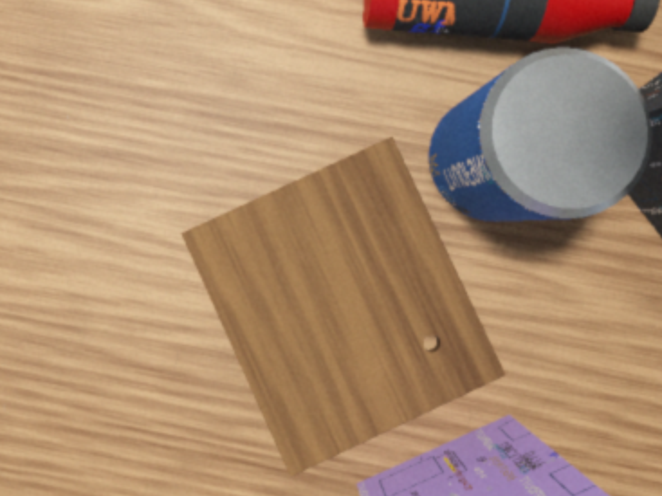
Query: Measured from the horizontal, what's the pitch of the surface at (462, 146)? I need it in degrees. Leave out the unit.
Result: 90
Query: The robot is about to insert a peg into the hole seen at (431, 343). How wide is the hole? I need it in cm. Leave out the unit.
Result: 1.0
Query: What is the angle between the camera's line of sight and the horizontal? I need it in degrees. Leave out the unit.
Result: 86
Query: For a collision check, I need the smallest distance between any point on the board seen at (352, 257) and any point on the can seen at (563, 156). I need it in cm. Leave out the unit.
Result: 1.1
